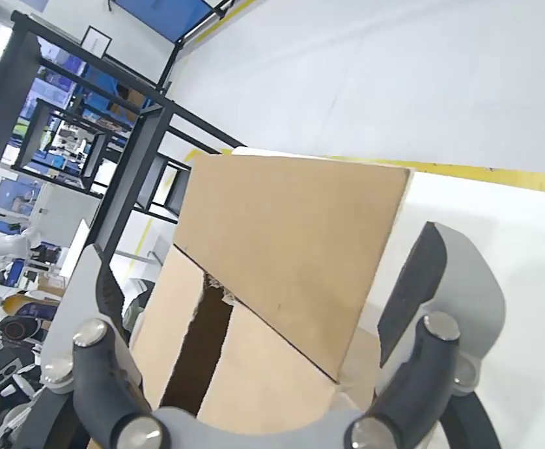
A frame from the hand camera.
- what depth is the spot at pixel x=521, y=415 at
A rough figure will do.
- Looks like 0.22 metres.
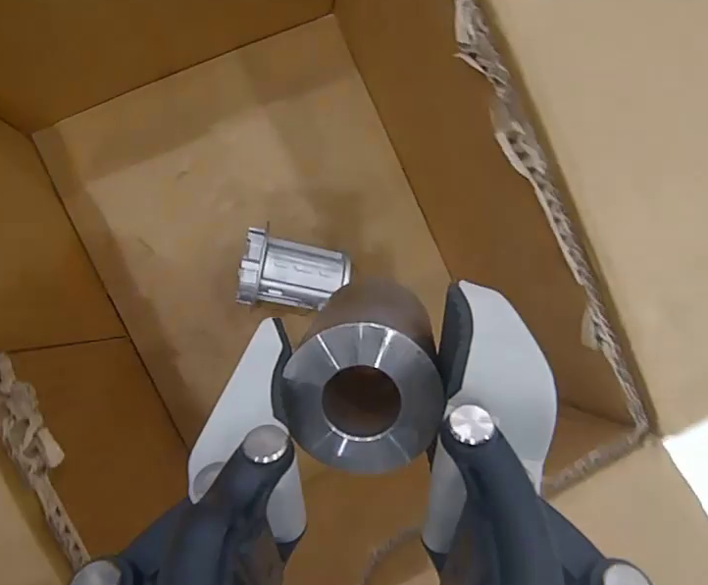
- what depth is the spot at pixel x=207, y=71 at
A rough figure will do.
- Looks like 0.32 metres.
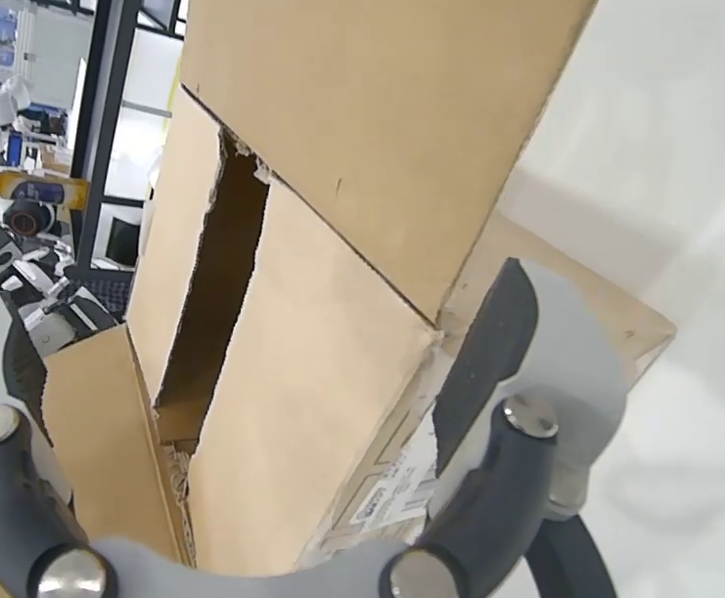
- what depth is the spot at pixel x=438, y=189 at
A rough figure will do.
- Looks like 0.13 metres.
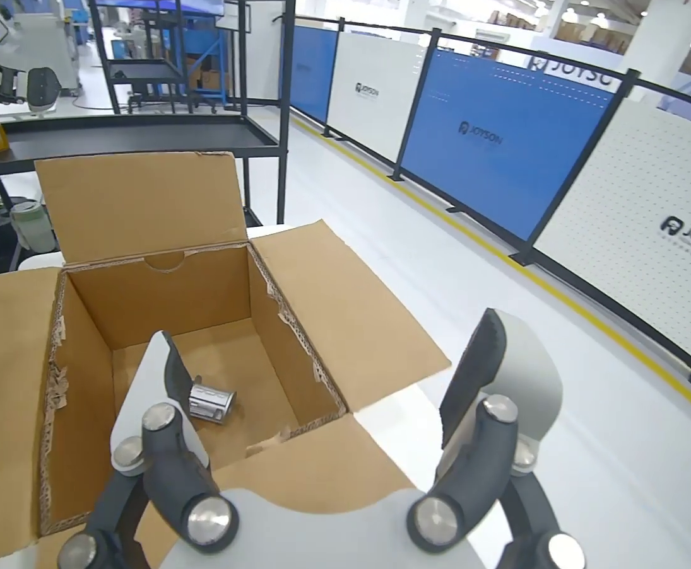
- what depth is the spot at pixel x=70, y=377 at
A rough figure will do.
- Looks like 0.28 metres.
